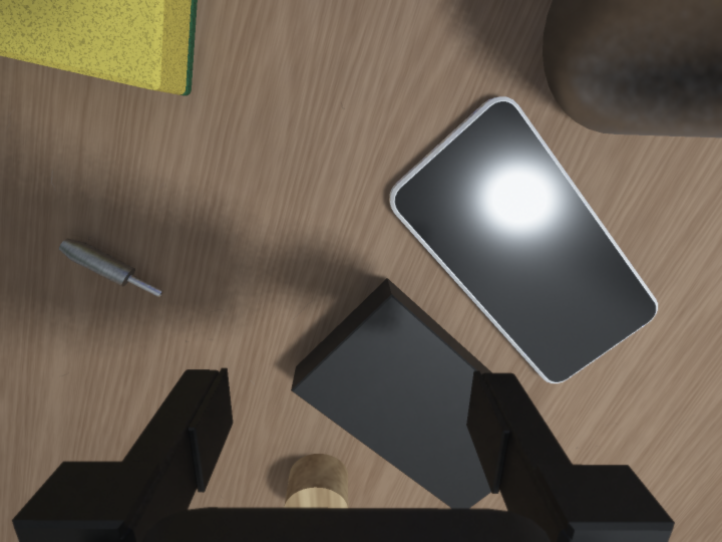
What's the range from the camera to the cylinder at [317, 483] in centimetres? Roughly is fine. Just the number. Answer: 23
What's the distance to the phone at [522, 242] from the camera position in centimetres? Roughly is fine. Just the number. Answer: 20
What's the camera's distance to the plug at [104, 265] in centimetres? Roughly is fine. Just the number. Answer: 20
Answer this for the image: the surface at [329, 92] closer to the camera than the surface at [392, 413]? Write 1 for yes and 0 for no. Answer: 1
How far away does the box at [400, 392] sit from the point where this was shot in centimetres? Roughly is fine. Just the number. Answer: 21
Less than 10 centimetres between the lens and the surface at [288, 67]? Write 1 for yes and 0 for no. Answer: 0
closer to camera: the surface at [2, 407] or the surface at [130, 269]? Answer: surface at [130, 269]
